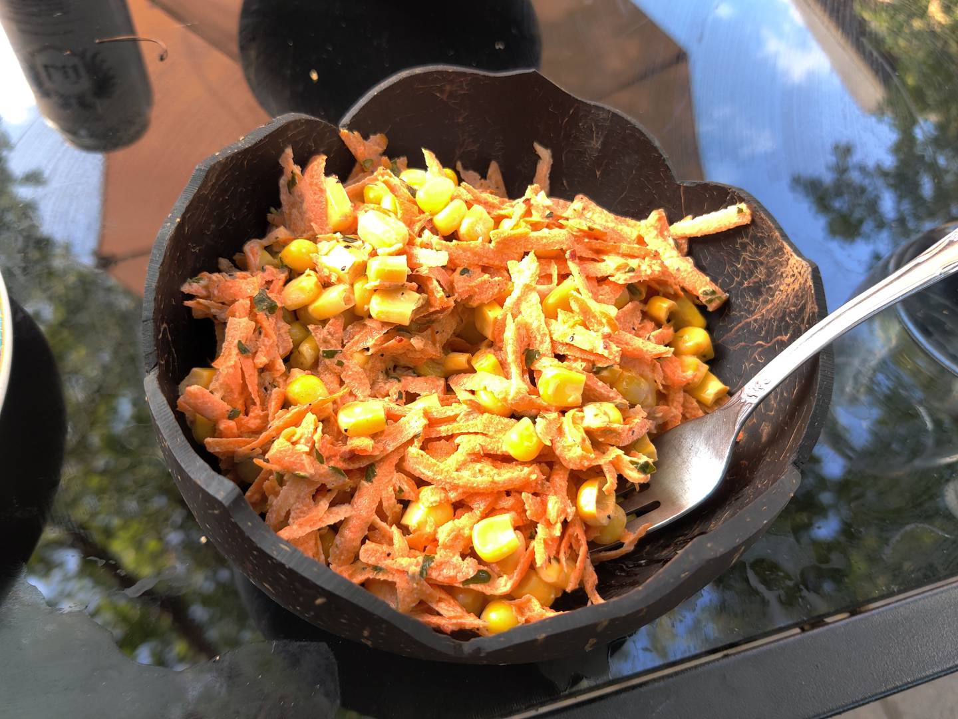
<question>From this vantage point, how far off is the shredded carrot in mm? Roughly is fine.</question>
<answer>200 millimeters</answer>
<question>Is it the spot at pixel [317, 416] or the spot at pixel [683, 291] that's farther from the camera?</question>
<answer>The spot at pixel [683, 291]</answer>
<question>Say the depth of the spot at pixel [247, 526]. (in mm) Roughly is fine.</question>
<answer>155 millimeters</answer>
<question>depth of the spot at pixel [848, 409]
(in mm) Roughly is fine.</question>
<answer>249 millimeters</answer>
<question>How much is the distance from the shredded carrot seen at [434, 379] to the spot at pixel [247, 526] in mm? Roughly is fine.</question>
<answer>58 millimeters</answer>
